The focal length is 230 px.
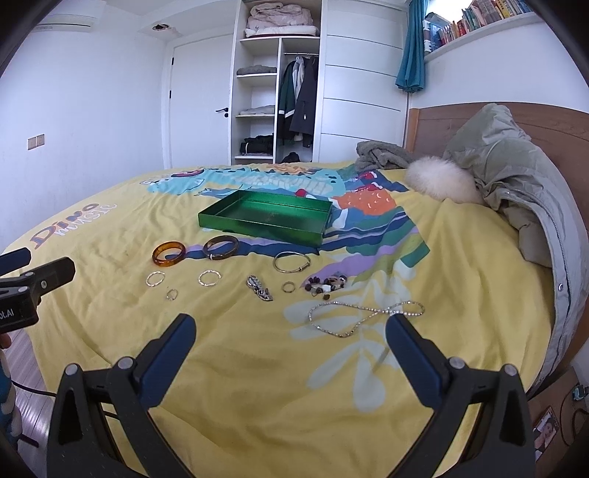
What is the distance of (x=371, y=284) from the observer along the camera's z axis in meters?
0.350

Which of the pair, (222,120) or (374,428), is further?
(222,120)

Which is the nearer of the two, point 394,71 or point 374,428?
point 374,428

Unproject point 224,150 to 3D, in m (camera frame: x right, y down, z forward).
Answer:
(-0.755, -1.095, 2.301)

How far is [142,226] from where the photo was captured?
0.519 m

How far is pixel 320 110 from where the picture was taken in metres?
1.523

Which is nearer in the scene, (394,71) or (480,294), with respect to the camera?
(480,294)

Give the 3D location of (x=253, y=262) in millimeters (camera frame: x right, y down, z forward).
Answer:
(-70, 28, 414)

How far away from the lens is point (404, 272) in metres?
0.349

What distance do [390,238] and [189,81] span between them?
2.789 m

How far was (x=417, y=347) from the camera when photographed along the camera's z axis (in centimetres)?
7.3

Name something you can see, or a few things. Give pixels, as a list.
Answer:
- chain (353,318)

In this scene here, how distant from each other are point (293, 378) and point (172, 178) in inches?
44.86

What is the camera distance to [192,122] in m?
2.157

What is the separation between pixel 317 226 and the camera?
1.837ft

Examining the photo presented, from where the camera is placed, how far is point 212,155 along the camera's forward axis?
2.336 m

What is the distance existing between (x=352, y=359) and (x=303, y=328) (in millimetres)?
75

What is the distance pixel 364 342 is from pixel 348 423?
0.109 metres
